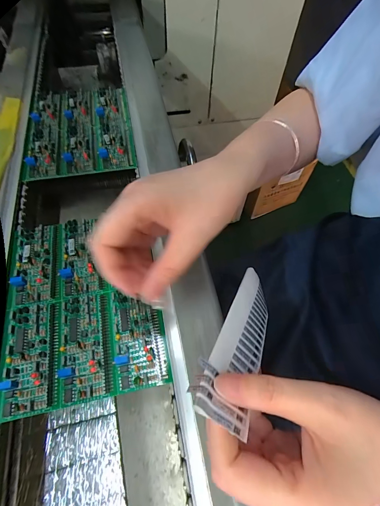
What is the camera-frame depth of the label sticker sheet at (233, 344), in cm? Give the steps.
Edge pixels: (250, 267), (221, 426)
Physical size parallel to the image plane ≈ 11.4 cm
Size in the image = √((250 − 221)² + (426 − 267)²) = 162 px
Focal length ≈ 280 px
Depth = focal length × physical size ÷ size in the image = 280 × 11.4 ÷ 162 = 19.7 cm
